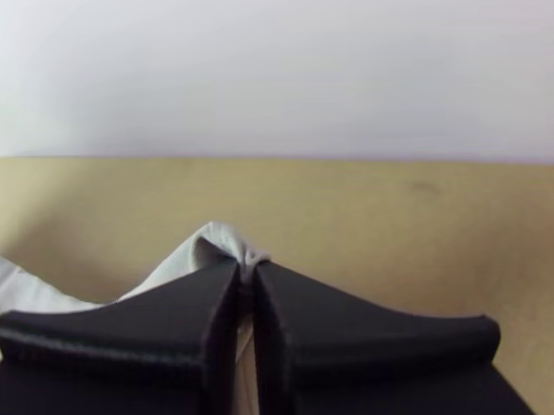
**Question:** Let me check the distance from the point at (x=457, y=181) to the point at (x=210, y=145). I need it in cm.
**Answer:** 31.3 centimetres.

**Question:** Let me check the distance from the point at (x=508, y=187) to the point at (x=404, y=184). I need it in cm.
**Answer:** 11.8 centimetres.

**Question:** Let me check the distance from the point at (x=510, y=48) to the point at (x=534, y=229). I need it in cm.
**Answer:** 17.8 centimetres.

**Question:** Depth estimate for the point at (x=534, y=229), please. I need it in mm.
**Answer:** 276 millimetres.

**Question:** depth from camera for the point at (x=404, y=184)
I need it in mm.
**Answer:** 354 millimetres.

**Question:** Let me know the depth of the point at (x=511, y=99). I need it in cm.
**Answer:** 30.9 centimetres.

